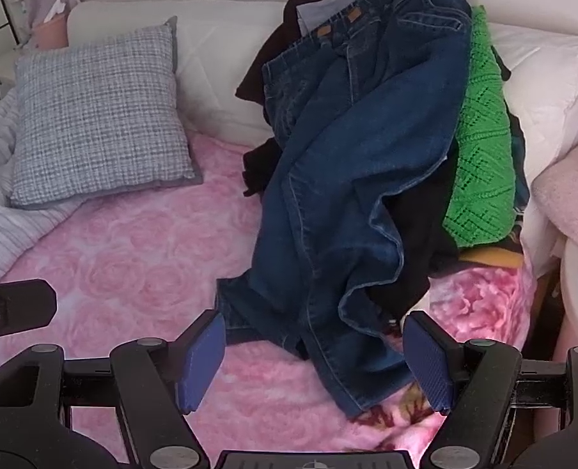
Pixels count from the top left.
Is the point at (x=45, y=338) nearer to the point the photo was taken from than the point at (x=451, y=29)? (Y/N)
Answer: N
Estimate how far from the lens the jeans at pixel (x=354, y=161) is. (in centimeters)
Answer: The camera is 58.2 cm from the jeans at pixel (x=354, y=161).
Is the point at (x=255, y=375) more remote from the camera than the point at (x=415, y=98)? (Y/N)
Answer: Y
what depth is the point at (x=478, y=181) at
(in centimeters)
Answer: The camera is 57.4 cm from the point at (x=478, y=181).
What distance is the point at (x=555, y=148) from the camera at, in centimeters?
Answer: Maybe 65.0 cm.
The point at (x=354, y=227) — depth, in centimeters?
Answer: That's 59.1 cm.
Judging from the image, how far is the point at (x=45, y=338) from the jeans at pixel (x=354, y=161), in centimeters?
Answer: The distance is about 64.9 cm.
